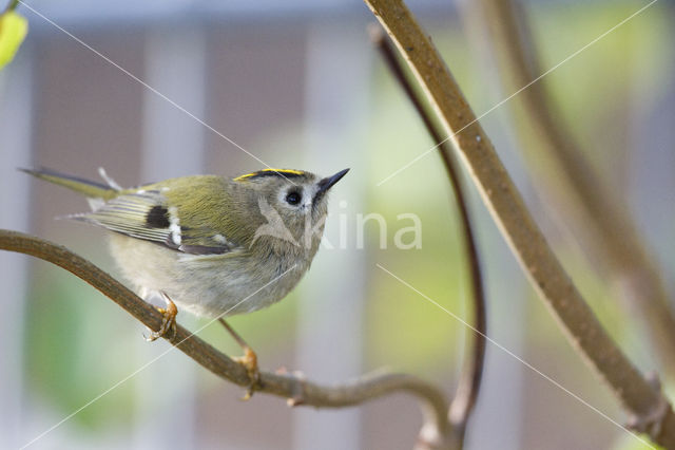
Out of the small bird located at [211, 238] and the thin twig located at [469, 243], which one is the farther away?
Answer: The small bird
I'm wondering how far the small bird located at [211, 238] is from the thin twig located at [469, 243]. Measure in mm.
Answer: Approximately 84 mm
